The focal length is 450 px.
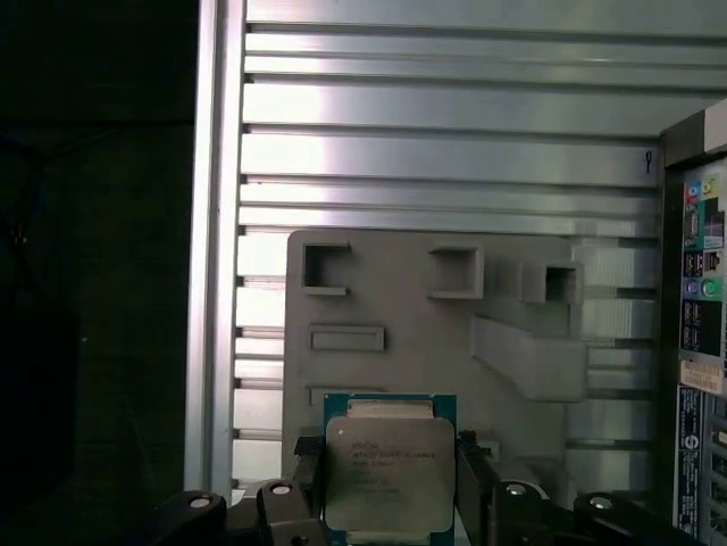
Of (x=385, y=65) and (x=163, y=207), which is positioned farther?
(x=163, y=207)

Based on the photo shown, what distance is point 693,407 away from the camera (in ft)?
1.037

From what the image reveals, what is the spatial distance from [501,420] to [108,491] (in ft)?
4.058

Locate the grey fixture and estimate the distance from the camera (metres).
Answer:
(432, 330), 0.345 metres

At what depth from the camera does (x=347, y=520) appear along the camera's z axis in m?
0.149

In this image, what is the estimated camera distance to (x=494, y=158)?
35.0 cm

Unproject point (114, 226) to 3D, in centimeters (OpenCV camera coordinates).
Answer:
(-65.2, -13.4, 118.3)

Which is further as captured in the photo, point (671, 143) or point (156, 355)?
point (156, 355)

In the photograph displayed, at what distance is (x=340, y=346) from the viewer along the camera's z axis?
333 mm

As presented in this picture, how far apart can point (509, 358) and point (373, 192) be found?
17.0 cm

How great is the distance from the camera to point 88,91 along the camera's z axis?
46.43 inches

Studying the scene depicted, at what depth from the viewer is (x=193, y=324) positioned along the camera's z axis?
352 mm

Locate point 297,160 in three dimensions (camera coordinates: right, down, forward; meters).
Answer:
(-0.050, -0.091, 0.352)

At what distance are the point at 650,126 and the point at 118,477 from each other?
1370 mm

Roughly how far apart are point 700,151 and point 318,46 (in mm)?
283

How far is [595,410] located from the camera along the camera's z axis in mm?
349

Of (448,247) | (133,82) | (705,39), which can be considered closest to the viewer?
(448,247)

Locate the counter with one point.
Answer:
(454, 149)

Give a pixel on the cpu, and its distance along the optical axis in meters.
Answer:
(389, 456), 0.151 meters

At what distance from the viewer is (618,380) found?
1.147 ft
